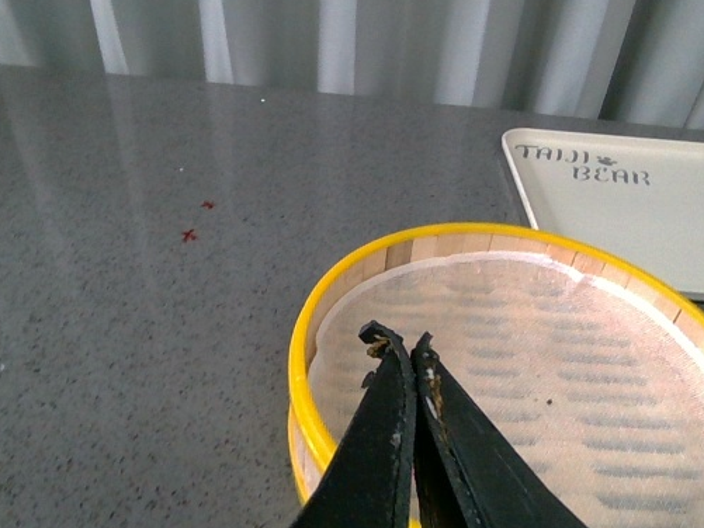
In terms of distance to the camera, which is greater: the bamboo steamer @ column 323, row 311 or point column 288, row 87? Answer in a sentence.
Comparing point column 288, row 87 and the bamboo steamer @ column 323, row 311, the more distant object is point column 288, row 87.
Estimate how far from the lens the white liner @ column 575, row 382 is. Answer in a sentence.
The white liner @ column 575, row 382 is at a depth of 300 mm.
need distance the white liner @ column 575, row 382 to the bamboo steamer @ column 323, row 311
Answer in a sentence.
The distance of the white liner @ column 575, row 382 from the bamboo steamer @ column 323, row 311 is about 139 mm.
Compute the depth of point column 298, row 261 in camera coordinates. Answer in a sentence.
In camera coordinates, point column 298, row 261 has a depth of 418 mm.
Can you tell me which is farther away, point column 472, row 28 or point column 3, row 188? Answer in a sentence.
Between point column 472, row 28 and point column 3, row 188, the greater distance from the camera belongs to point column 472, row 28.
